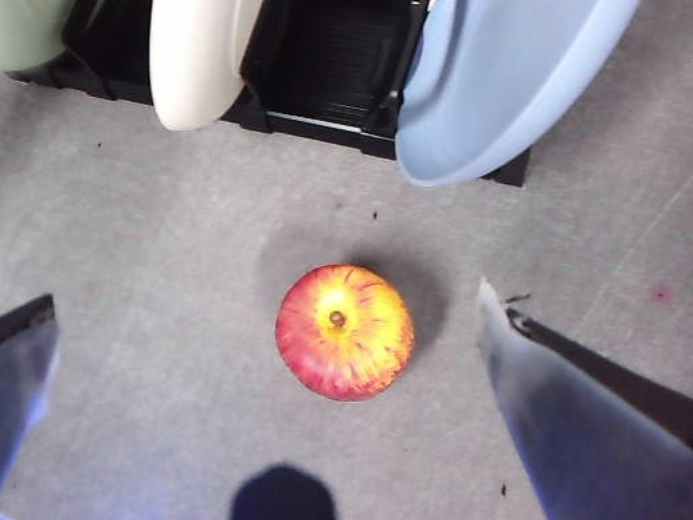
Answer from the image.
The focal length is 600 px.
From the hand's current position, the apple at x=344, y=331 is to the right.
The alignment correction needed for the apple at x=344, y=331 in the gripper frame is 3.6 centimetres right and 10.3 centimetres down.
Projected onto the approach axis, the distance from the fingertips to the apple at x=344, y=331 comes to 14.7 centimetres.
